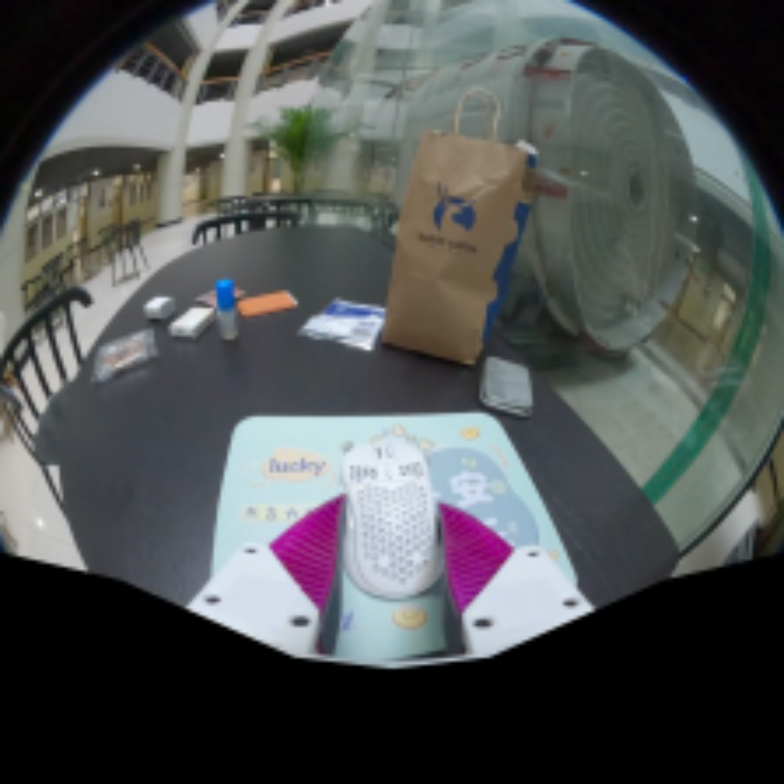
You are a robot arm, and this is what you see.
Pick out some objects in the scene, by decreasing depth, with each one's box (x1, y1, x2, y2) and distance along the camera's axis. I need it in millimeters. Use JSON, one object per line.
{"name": "orange card", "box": [238, 290, 298, 318], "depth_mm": 461}
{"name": "clear plastic packet", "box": [298, 301, 385, 350], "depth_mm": 436}
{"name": "small white box", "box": [144, 298, 175, 318], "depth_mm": 395}
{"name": "small white box", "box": [168, 308, 214, 340], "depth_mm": 379}
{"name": "gray smartphone", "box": [480, 357, 532, 416], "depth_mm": 348}
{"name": "blue capped bottle", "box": [217, 280, 238, 340], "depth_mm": 336}
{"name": "brown paper bag", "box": [382, 91, 536, 364], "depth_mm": 283}
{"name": "light green mouse pad", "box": [214, 413, 578, 662], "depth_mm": 232}

